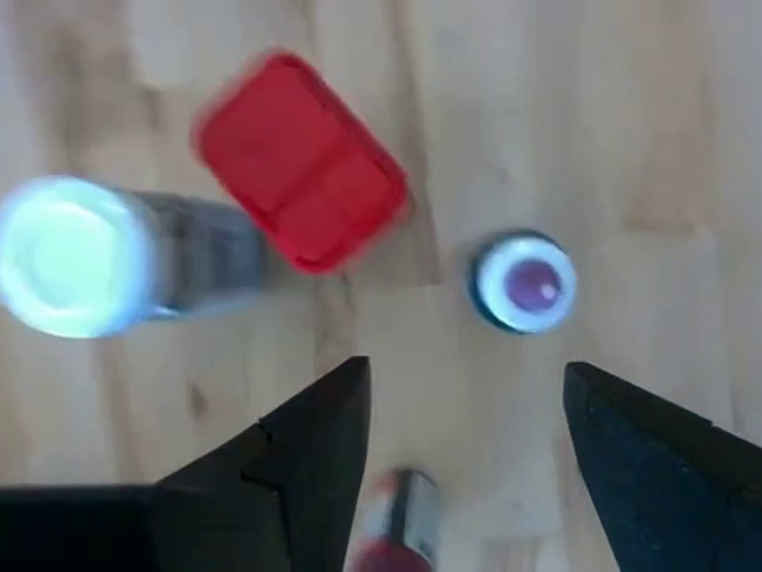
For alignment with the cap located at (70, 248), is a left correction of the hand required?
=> Yes
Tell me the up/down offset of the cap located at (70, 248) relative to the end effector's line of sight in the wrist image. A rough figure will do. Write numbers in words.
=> Up by two centimetres
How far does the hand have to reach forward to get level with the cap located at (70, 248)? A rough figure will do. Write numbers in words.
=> Four centimetres
